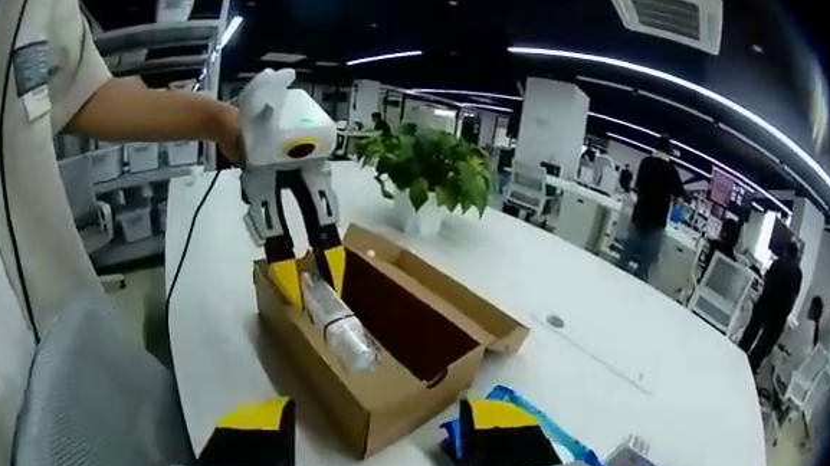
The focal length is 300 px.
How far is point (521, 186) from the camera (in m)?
3.052
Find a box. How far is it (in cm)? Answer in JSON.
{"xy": [435, 328], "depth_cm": 35.5}
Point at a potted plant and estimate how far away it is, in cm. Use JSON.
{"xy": [438, 173], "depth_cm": 70.5}
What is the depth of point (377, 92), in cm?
598.8
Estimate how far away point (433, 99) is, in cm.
572.1
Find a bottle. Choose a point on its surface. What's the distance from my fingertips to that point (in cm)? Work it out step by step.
Where the fingertips would meet: at (401, 393), depth ≈ 12.8 cm
Bottle: at (348, 338), depth ≈ 20.9 cm
Forward = object depth - fingertip depth = 20.9 - 12.8 = 8.1 cm
Right of the fingertips ≈ -3.1 cm
Down from the fingertips ≈ -0.6 cm
Distance = √(forward² + right² + down²) = √(8.1² + (-3.1)² + (-0.6)²) = 8.7 cm
